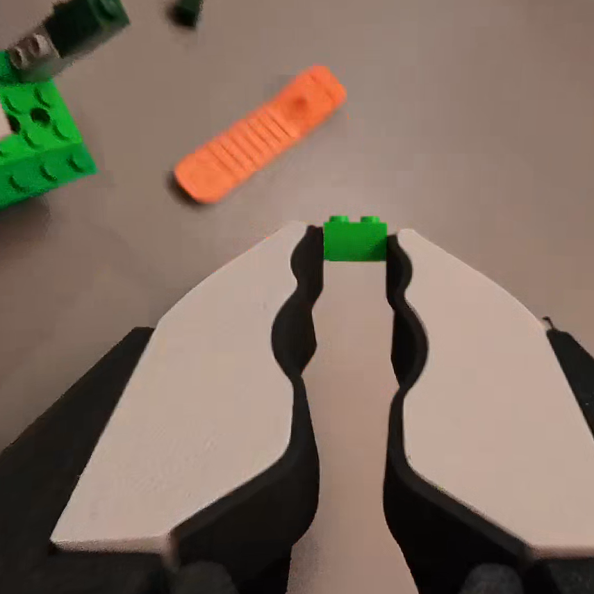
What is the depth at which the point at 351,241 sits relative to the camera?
5.48 inches

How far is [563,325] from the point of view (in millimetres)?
217

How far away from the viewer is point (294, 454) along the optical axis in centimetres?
7.4

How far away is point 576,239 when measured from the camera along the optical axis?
23.6 centimetres

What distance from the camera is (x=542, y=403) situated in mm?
78

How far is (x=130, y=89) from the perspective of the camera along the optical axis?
0.604 ft
